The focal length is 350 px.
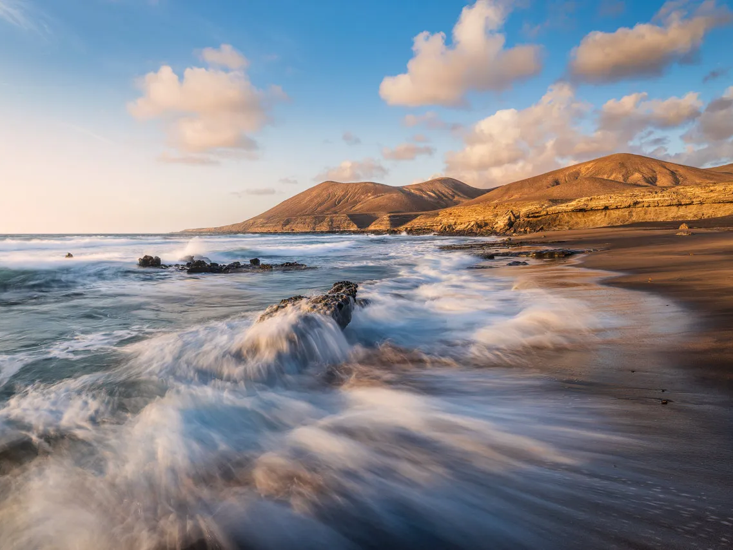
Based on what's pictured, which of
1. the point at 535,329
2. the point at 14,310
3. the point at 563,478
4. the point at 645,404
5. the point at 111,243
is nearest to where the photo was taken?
the point at 563,478

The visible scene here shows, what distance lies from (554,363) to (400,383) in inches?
65.9

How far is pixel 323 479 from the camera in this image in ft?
7.79

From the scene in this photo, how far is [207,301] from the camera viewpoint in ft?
29.2

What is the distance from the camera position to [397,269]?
1550 cm

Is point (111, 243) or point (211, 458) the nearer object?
point (211, 458)

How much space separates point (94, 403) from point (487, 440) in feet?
12.0

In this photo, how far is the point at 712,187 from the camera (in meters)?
30.9

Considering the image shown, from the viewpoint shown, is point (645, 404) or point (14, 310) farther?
point (14, 310)

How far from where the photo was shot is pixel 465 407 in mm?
3235

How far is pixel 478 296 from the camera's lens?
7.83m

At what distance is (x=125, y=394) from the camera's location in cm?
372

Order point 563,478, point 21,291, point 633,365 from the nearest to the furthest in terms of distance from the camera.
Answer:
1. point 563,478
2. point 633,365
3. point 21,291

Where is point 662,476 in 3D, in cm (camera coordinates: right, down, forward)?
(163, 111, 189)

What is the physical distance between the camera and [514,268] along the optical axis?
11925mm

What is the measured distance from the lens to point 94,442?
291 cm

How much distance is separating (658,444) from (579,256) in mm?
13432

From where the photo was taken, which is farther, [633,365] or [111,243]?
[111,243]

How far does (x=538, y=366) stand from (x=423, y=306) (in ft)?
12.0

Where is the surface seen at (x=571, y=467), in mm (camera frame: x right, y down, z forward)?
(1298, 1215, 2192)

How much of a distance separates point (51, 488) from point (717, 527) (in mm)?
3716

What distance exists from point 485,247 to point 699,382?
20749 millimetres

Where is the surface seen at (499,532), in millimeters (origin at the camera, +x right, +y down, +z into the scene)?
(699, 1350, 1831)
